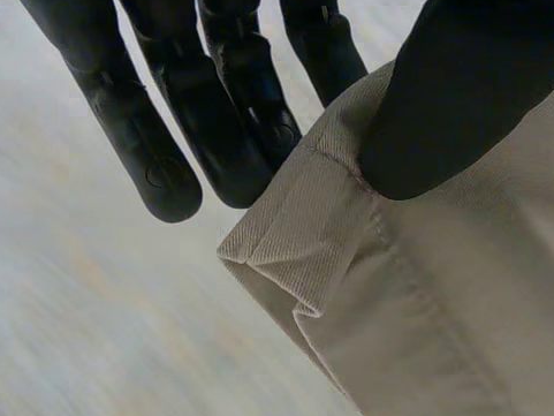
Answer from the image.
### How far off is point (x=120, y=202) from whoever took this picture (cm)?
60.3 cm.

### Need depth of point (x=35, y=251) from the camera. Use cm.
59.3 cm.

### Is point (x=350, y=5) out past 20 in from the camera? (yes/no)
Yes.

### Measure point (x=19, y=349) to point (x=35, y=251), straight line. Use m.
0.122 m.

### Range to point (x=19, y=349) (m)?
0.564 m.

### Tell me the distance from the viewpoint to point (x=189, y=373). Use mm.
548 mm.

